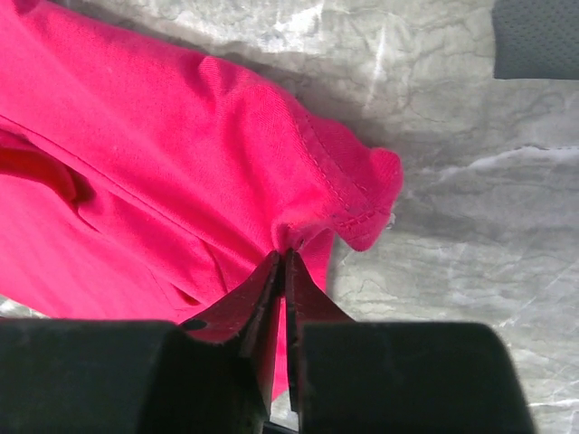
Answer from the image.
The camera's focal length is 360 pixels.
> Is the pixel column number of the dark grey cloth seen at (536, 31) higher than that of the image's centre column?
yes
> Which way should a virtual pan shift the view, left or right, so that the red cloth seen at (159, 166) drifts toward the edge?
right
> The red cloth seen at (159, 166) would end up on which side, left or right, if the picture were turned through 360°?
left
